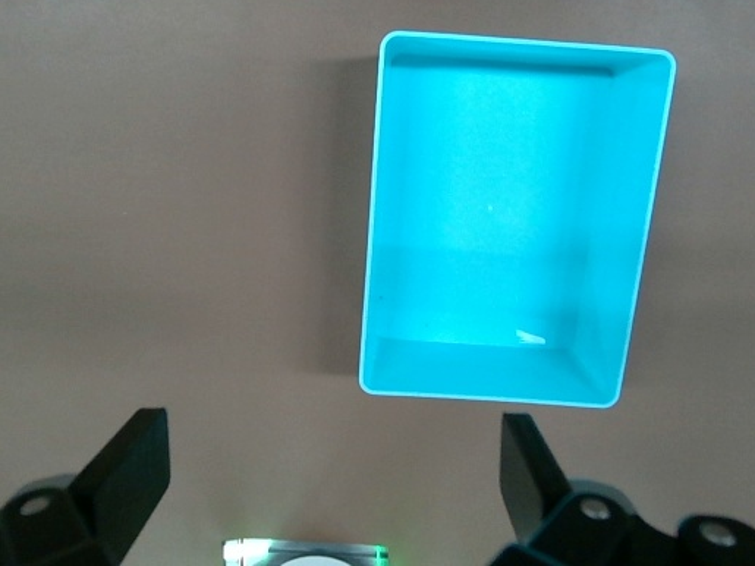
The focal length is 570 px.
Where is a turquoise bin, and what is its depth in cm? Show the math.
Pixel: (518, 147)
Endpoints: (370, 211), (646, 230)
Apparent size = sqrt((646 - 370)^2 + (230 - 211)^2) = 277 px
Physical size ≈ 25.9 cm
Depth = focal length * physical size / apparent size = 570 * 25.9 / 277 = 53.3 cm
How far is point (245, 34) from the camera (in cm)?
54.3
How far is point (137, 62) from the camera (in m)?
0.550
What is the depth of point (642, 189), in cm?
49.9
